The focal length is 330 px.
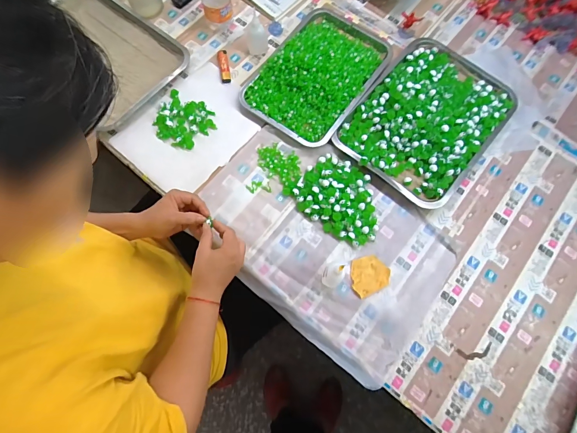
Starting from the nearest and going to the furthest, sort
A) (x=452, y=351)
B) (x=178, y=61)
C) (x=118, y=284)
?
(x=118, y=284) < (x=452, y=351) < (x=178, y=61)

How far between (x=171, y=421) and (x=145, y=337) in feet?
0.350

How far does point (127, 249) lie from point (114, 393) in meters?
0.287

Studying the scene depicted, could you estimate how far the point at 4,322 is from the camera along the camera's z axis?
0.920 ft

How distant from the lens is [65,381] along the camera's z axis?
28.7 centimetres

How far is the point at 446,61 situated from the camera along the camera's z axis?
682 mm

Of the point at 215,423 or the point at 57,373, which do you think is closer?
the point at 57,373

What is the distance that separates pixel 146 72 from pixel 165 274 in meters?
0.423

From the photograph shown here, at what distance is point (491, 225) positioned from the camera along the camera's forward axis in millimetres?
593

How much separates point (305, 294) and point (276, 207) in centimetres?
16.8

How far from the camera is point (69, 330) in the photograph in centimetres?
31.8

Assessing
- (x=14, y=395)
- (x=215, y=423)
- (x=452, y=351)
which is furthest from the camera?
(x=215, y=423)

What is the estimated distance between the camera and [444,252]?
23.06 inches

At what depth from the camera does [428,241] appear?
1.945ft

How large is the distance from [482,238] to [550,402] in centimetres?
26.8

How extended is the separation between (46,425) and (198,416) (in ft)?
0.754

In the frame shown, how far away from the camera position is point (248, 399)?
113.0 cm

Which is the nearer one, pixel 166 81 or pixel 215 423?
pixel 166 81

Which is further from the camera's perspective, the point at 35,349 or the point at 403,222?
the point at 403,222

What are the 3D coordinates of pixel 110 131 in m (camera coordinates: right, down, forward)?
(-0.349, -0.167, 0.657)

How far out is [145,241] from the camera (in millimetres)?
673

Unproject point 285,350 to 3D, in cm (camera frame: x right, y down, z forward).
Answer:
(-1.0, 47.4, 116.6)

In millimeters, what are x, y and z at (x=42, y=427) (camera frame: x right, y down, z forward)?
(-192, 165, 264)
